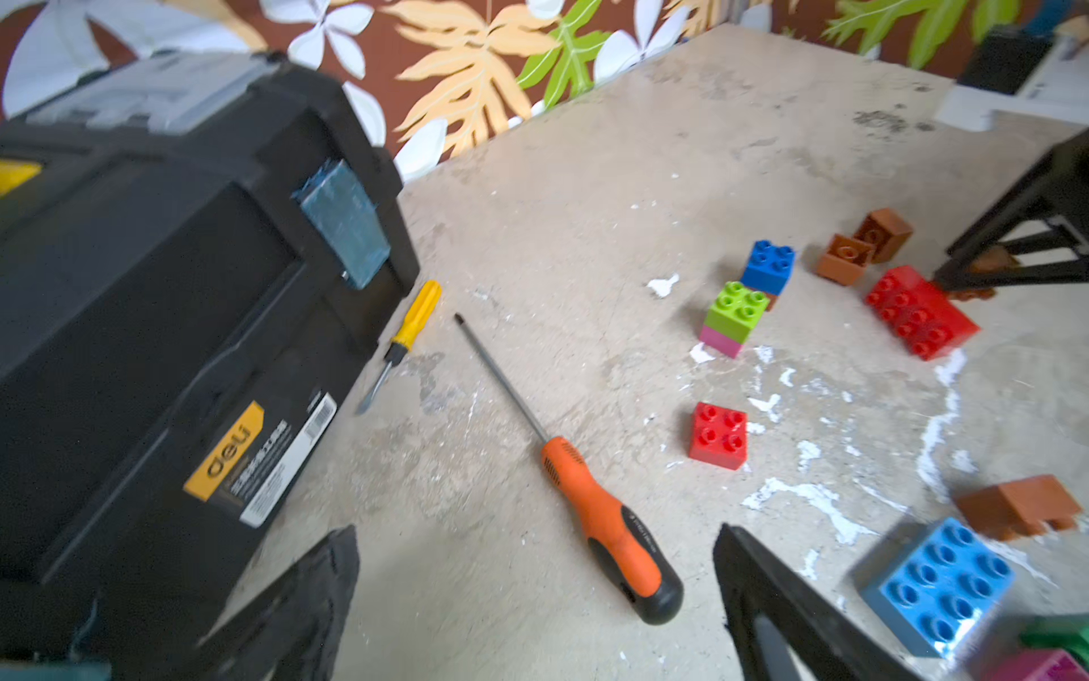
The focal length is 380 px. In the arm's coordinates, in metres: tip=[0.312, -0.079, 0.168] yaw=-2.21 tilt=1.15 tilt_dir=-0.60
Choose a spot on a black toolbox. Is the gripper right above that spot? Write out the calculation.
Black toolbox: pixel (190, 332)
Going straight down, the gripper lands at: (569, 611)
Error right in the image ≈ -0.174 m
Error up in the image ≈ 0.098 m
Image right, in the arm's axes = (cos(yaw), sin(yaw)) = (cos(-2.21), sin(-2.21)) = (-0.597, -0.803)
Image up, in the arm's axes = (-sin(yaw), cos(yaw)) = (0.803, -0.597)
Move = error right * image right + error up * image up = -0.174 * (-0.597, -0.803) + 0.098 * (0.803, -0.597) = (0.183, 0.081) m
New position = tip + move = (0.312, -0.079) + (0.183, 0.081) = (0.495, 0.002) m
Length of the move = sqrt(0.183^2 + 0.081^2) = 0.200 m
Lined up (within 0.02 m)? 0.200 >= 0.02, so no
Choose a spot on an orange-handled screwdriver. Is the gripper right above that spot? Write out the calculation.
Orange-handled screwdriver: pixel (625, 549)
Going straight down, the gripper lands at: (569, 611)
Error right in the image ≈ 0.033 m
Error up in the image ≈ 0.022 m
Image right, in the arm's axes = (cos(yaw), sin(yaw)) = (cos(-2.21), sin(-2.21)) = (-0.597, -0.803)
Image up, in the arm's axes = (-sin(yaw), cos(yaw)) = (0.803, -0.597)
Move = error right * image right + error up * image up = 0.033 * (-0.597, -0.803) + 0.022 * (0.803, -0.597) = (-0.002, -0.040) m
New position = tip + move = (0.312, -0.079) + (-0.002, -0.040) = (0.310, -0.119) m
Length of the move = sqrt((-0.002)^2 + (-0.040)^2) = 0.040 m
Lined up (within 0.02 m)? 0.040 >= 0.02, so no
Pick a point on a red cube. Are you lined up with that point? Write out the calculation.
Red cube: pixel (720, 427)
Going straight down, the gripper lands at: (569, 611)
Error right in the image ≈ 0.106 m
Error up in the image ≈ 0.091 m
Image right, in the arm's axes = (cos(yaw), sin(yaw)) = (cos(-2.21), sin(-2.21)) = (-0.597, -0.803)
Image up, in the arm's axes = (-sin(yaw), cos(yaw)) = (0.803, -0.597)
Move = error right * image right + error up * image up = 0.106 * (-0.597, -0.803) + 0.091 * (0.803, -0.597) = (0.010, -0.139) m
New position = tip + move = (0.312, -0.079) + (0.010, -0.139) = (0.322, -0.218) m
Length of the move = sqrt(0.010^2 + (-0.139)^2) = 0.139 m
Lined up (within 0.02 m)? 0.139 >= 0.02, so no
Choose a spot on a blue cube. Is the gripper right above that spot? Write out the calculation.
Blue cube: pixel (947, 583)
Going straight down, the gripper lands at: (569, 611)
Error right in the image ≈ 0.195 m
Error up in the image ≈ 0.006 m
Image right, in the arm's axes = (cos(yaw), sin(yaw)) = (cos(-2.21), sin(-2.21)) = (-0.597, -0.803)
Image up, in the arm's axes = (-sin(yaw), cos(yaw)) = (0.803, -0.597)
Move = error right * image right + error up * image up = 0.195 * (-0.597, -0.803) + 0.006 * (0.803, -0.597) = (-0.112, -0.160) m
New position = tip + move = (0.312, -0.079) + (-0.112, -0.160) = (0.200, -0.239) m
Length of the move = sqrt((-0.112)^2 + (-0.160)^2) = 0.195 m
Lined up (within 0.02 m)? 0.195 >= 0.02, so no
